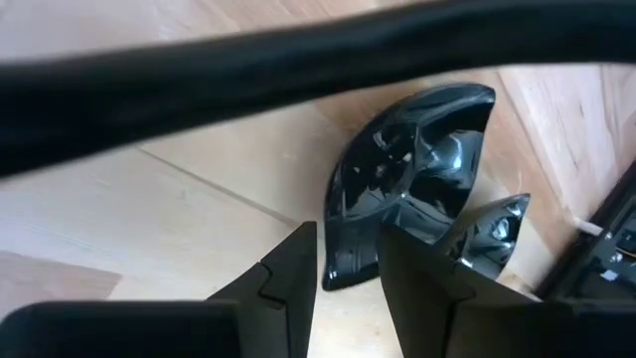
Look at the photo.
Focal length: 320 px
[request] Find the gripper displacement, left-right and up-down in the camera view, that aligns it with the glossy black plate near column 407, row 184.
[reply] Translate 0.028 metres right and 0.007 metres up.
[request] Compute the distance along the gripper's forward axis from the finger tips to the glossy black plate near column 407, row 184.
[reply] Still 0.034 metres.
